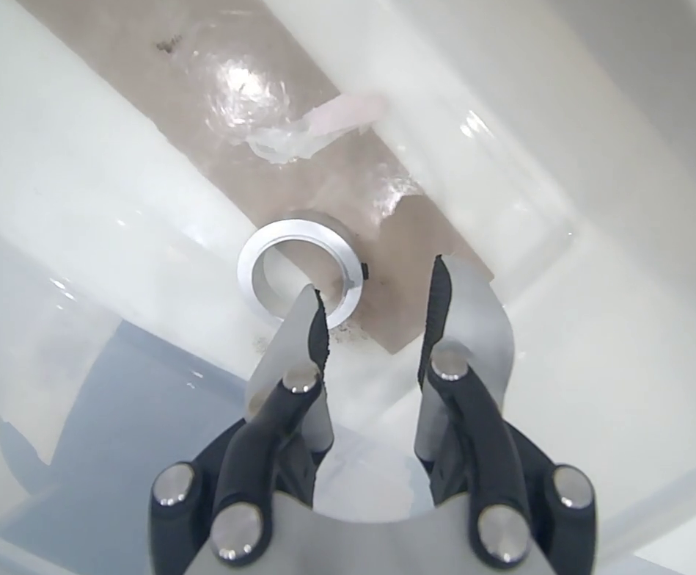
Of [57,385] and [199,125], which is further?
[57,385]

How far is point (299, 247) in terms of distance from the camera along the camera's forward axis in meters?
0.144

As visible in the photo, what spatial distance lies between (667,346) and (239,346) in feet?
0.706

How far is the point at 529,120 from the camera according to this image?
4.86 inches

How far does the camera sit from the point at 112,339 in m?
0.172

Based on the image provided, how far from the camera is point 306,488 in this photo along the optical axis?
0.079 m

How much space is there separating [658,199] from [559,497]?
137mm

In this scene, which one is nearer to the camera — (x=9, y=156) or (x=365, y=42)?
(x=365, y=42)

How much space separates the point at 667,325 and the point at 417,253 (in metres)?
0.134

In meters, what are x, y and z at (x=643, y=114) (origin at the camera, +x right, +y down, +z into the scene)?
(0.112, -0.066, 0.120)

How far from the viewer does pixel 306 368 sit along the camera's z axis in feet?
0.294

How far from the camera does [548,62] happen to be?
0.378 ft

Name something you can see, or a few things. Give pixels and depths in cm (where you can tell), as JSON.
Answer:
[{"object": "brown sheet", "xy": [93, 17], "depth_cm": 11.7}, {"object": "silver metal ring", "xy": [299, 222]}]

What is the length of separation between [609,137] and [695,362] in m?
0.136

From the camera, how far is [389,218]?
141 mm

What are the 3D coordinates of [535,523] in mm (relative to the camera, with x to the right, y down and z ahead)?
(36, 45, 62)

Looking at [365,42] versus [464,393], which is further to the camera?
[365,42]

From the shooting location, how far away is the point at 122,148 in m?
0.136
